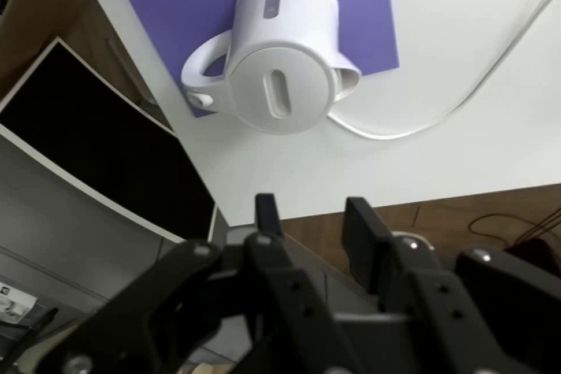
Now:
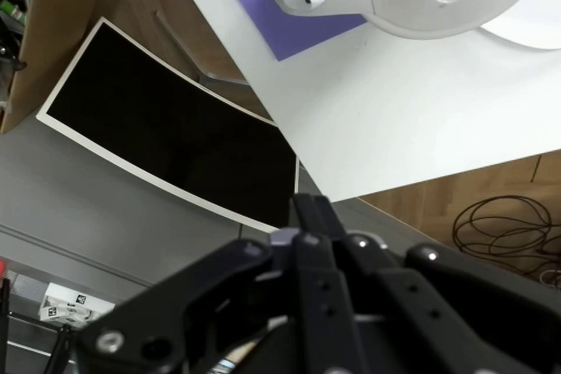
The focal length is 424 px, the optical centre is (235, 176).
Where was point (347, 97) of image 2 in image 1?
[245, 149]
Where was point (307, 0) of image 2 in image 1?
[200, 102]
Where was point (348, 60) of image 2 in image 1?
[246, 124]
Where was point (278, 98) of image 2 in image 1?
[194, 143]
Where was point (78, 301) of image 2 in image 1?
[2, 292]
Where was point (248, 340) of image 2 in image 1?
on the gripper
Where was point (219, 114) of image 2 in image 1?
[155, 136]
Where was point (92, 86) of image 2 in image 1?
[40, 99]
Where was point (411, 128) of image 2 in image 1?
[290, 177]
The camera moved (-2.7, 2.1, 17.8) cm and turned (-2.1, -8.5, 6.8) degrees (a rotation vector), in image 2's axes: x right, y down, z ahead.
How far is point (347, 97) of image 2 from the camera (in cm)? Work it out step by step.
Same point in image 1: (245, 149)
Lens distortion: small
With the camera's turn undone = (245, 149) rotated by (2.1, 8.5, -6.8) degrees = (304, 128)
Disparity in x = 304 - 347 = -43 px
Pixels from centre = 304 - 235 = 69 px
Depth = (focal length × move right - pixels from centre × move ahead) / disparity = (424 × (-2.7) - 69 × 17.8) / (-43) = (-1144.8 - 1228.2) / (-43) = -2373 / (-43) = 55.2 cm
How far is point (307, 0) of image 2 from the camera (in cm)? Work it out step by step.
Same point in image 1: (200, 102)
Lens distortion: small
With the camera's turn undone = (200, 102) rotated by (2.1, 8.5, -6.8) degrees = (253, 87)
Disparity in y = 87 - 0 = 87 px
Pixels from centre = 87 - 176 = -89 px
Depth = (focal length × move down - pixels from centre × move ahead) / disparity = (424 × 2.1 - (-89) × 17.8) / 87 = (890.4 - (-1584.2)) / 87 = 2474.6 / 87 = 28.4 cm
